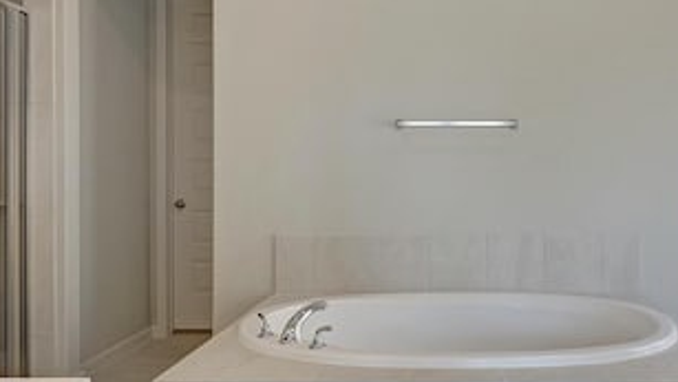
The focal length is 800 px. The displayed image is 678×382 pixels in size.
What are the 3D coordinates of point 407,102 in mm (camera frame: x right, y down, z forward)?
(315, -401, 3595)

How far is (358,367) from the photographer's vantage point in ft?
7.50

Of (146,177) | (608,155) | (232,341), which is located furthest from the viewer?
(146,177)

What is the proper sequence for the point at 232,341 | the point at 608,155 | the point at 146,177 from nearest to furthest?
1. the point at 232,341
2. the point at 608,155
3. the point at 146,177

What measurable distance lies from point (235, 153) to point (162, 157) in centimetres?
131

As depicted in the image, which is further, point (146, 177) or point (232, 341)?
point (146, 177)

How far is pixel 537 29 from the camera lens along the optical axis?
350 centimetres

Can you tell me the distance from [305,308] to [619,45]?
181 cm

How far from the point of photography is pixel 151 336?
487cm

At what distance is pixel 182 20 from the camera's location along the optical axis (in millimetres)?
4831

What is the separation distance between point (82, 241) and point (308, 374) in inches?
84.9

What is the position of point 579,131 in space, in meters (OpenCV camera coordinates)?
(1.09, -0.27, 3.49)

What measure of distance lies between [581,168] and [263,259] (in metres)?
1.50

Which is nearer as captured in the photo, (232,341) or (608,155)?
(232,341)

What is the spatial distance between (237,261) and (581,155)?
1.63 metres

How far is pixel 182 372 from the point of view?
2.34 meters

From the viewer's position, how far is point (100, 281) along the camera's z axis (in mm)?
4267

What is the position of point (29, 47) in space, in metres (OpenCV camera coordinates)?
(-1.40, -0.67, 3.89)

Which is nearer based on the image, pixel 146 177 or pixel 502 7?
pixel 502 7

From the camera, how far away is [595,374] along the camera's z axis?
7.05 feet

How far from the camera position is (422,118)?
3.59 metres

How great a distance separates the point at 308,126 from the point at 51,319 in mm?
1470

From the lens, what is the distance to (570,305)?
3212 millimetres
